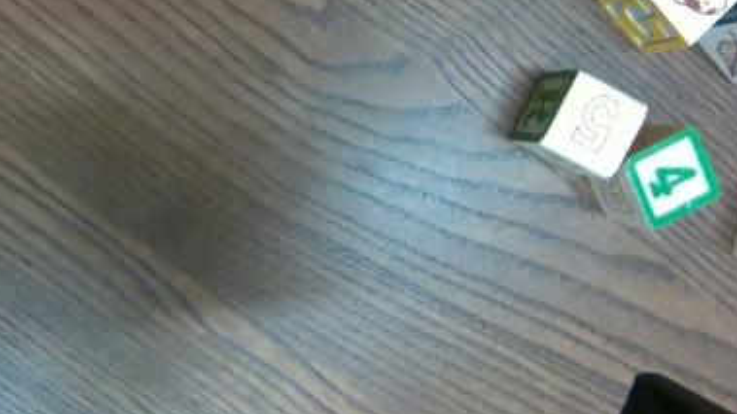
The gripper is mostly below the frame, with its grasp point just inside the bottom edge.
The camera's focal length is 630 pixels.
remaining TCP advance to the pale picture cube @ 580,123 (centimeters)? 14.2 cm
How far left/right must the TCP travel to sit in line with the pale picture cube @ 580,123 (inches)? 4.2 in to the right
